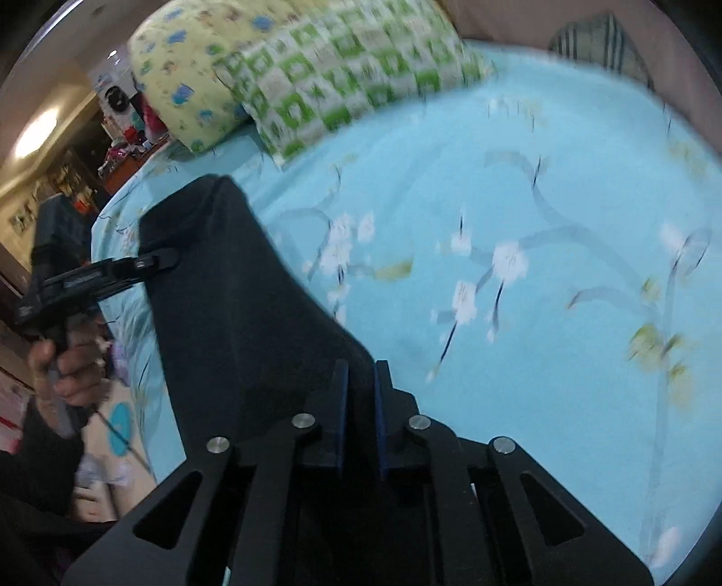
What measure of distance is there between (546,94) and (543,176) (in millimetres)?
188

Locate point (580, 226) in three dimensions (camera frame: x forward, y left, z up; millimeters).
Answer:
(164, -178, 56)

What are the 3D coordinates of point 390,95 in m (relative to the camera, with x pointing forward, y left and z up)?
(0.299, -0.042, 0.270)

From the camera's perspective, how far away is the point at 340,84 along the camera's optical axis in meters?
0.28

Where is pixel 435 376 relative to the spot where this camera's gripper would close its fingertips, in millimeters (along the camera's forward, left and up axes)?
(26, -44, -10)

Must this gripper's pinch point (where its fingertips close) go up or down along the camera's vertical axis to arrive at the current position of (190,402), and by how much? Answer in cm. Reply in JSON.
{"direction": "down", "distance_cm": 3.7}

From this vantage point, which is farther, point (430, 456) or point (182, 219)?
point (182, 219)

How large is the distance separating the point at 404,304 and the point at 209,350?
14.0 centimetres

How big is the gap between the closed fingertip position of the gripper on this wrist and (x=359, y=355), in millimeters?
9

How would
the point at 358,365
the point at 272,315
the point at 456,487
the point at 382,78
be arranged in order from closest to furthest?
the point at 456,487 < the point at 358,365 < the point at 272,315 < the point at 382,78

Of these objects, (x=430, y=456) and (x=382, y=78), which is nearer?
(x=430, y=456)

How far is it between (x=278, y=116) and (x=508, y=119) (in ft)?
0.95

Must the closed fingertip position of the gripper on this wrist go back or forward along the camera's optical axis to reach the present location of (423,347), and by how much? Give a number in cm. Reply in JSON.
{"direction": "forward", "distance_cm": 3.7}

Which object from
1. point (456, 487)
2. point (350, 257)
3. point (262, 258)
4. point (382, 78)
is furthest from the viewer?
point (382, 78)

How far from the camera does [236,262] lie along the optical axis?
7.48 inches

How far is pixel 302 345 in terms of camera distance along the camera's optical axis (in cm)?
14.7

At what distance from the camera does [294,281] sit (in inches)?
6.75

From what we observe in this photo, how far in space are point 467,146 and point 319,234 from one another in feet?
0.59

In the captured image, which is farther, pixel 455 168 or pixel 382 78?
pixel 382 78

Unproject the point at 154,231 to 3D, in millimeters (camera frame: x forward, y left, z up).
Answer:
(215, 202, 64)

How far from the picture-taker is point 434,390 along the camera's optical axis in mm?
151

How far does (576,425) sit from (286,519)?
15.9 centimetres

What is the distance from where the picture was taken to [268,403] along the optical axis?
0.14m

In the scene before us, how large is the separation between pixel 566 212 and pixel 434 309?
0.14 meters

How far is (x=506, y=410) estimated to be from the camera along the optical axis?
0.432 ft

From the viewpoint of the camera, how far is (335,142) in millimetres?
312

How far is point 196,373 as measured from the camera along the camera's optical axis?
167 millimetres
